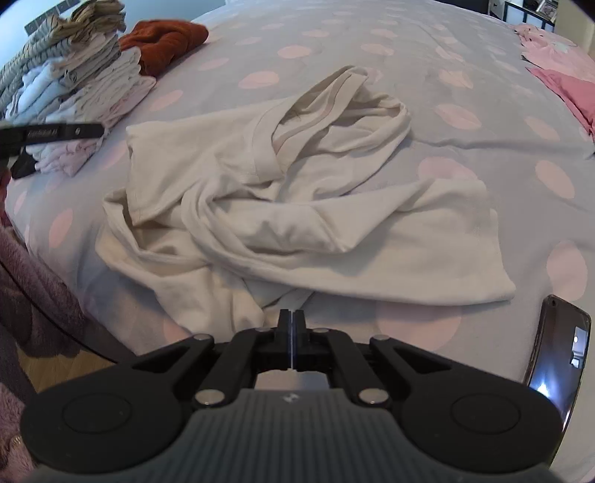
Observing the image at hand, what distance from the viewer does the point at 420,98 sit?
0.347 metres

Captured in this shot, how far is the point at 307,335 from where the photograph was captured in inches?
4.04

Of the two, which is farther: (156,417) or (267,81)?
(267,81)

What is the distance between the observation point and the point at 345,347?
85 millimetres

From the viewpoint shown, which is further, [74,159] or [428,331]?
[74,159]

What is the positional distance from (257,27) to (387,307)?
88.2cm

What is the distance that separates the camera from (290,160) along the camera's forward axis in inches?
11.01

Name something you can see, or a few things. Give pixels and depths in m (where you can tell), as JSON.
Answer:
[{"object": "crumpled white garment", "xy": [298, 207], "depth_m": 0.181}, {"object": "fluffy purple sleeve", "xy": [54, 298]}]

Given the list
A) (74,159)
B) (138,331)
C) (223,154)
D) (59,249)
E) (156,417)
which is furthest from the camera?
(74,159)

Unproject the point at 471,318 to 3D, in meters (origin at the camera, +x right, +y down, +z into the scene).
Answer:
(0.147, 0.056, 0.192)

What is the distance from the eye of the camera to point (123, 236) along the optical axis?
196 mm

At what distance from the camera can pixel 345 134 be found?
0.293m

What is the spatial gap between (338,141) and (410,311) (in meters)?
0.197

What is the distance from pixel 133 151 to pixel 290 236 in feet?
0.692

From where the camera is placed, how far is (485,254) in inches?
8.10

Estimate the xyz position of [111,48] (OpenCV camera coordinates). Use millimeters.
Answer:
(-368, -408, 357)

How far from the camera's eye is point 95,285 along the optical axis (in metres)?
0.268

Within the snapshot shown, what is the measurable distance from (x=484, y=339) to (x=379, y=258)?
118 millimetres
